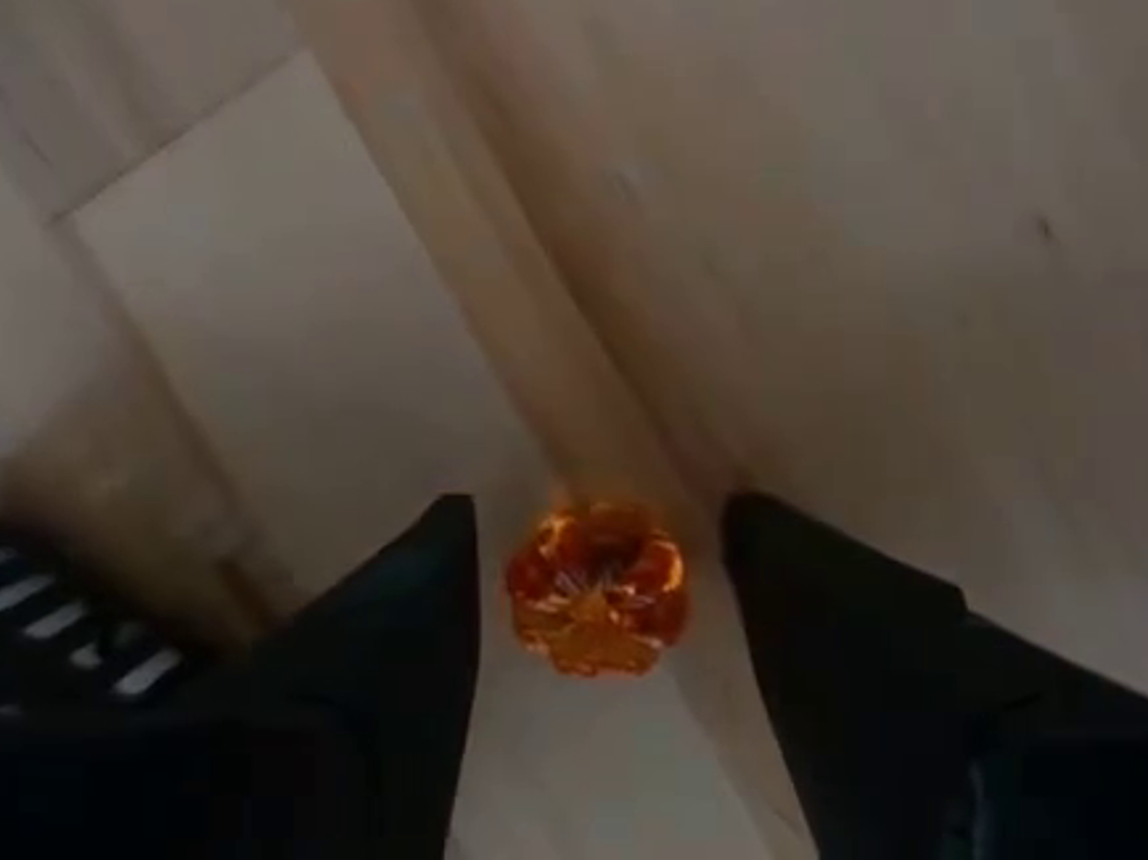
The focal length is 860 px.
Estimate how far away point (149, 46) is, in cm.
10.2
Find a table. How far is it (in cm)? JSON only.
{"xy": [972, 226], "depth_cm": 9.2}
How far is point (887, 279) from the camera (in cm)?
9.5
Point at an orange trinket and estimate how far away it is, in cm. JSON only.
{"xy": [596, 588], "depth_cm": 10.3}
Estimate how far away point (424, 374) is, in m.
0.11
